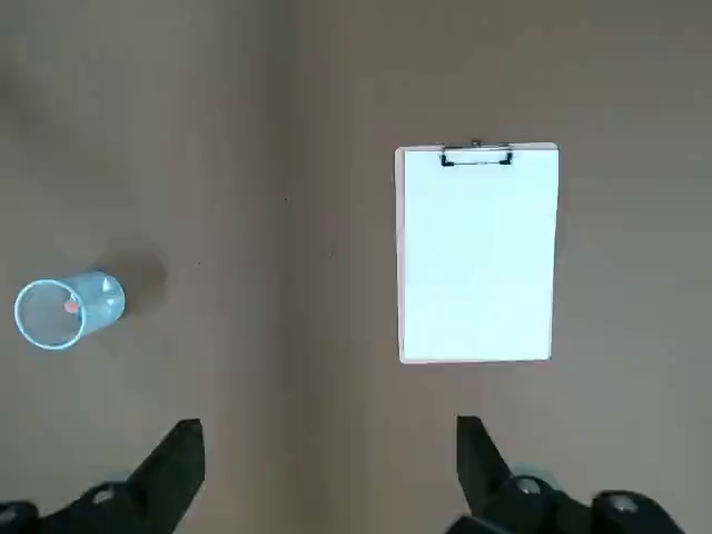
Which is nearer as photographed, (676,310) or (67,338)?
(67,338)

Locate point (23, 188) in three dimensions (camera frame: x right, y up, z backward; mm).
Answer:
(-473, 114, -605)

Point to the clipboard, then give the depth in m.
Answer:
(478,256), 0.609 m

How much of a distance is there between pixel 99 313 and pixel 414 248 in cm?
43.2

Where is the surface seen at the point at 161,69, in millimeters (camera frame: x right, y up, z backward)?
(-265, 271, -580)

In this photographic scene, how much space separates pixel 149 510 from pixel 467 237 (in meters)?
0.551

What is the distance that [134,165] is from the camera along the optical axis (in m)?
0.598

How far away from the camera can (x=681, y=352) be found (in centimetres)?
62.3

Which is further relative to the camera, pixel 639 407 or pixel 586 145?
pixel 639 407

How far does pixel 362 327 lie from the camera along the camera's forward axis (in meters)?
0.626

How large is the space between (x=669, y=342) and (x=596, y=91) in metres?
0.372

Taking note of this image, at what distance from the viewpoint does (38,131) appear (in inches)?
23.40

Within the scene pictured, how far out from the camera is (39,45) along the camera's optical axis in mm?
578

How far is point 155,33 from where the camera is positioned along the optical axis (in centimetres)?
57.4

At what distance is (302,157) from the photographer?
59.3 cm

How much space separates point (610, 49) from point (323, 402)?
0.630 metres

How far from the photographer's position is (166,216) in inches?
23.92
